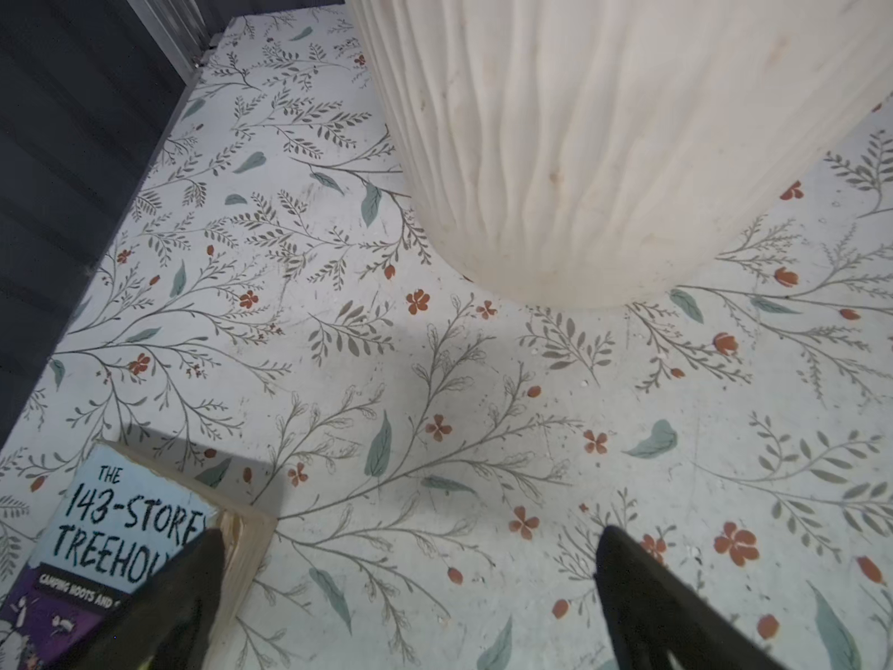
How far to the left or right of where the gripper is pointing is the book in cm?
15.0 cm left
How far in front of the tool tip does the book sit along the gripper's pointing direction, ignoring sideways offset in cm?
8.1 cm
